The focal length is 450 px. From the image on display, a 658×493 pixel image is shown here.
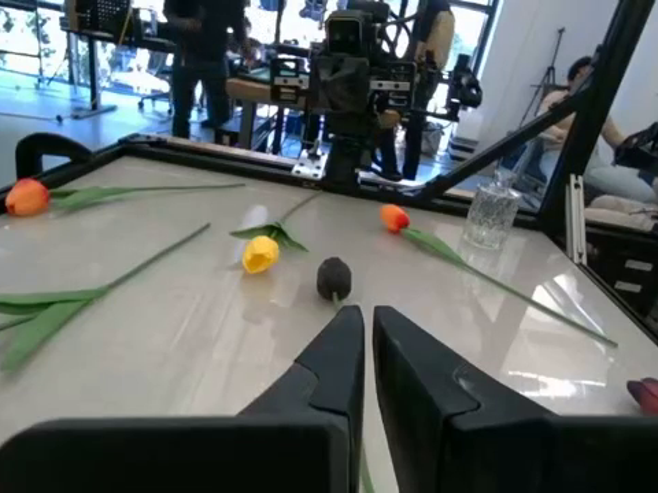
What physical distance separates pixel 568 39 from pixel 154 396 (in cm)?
466.3

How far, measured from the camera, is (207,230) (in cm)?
53.0

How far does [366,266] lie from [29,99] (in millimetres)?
4883

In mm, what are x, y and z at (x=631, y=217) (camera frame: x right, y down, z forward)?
(552, -54, 807)

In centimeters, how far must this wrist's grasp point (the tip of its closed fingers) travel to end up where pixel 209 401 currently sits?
22.1

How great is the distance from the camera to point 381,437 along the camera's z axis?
29.3cm

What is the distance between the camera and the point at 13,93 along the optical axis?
425.2cm

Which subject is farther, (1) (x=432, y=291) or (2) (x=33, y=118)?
(2) (x=33, y=118)

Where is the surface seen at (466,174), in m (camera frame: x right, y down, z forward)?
(0.225, -0.118, 0.729)

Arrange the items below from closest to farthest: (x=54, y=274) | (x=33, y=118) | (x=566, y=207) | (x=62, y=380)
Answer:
1. (x=62, y=380)
2. (x=54, y=274)
3. (x=566, y=207)
4. (x=33, y=118)

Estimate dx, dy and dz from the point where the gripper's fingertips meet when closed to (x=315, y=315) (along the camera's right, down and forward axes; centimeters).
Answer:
(-2.1, 4.4, 30.0)

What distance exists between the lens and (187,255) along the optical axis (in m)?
0.465

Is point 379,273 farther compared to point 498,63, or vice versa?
point 498,63

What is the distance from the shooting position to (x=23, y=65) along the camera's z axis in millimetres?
4221

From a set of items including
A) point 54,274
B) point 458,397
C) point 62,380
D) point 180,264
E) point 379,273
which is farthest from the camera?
point 379,273

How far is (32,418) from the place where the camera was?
0.844ft

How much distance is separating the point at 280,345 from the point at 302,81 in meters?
0.362

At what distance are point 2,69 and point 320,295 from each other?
5207 millimetres

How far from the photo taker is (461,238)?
66.0 cm

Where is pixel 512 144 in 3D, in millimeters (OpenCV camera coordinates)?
(288, -161, 701)

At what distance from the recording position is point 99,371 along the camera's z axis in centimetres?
30.0

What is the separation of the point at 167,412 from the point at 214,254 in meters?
0.223

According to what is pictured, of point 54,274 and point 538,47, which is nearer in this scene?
point 54,274

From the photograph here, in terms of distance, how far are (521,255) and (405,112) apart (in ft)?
0.883

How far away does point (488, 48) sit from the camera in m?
4.034

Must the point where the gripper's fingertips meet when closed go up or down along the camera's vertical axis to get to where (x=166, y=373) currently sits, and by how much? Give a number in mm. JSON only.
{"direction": "down", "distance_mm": 69}

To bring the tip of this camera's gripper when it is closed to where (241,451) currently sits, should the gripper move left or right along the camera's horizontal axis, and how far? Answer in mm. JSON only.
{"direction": "left", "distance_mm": 16}
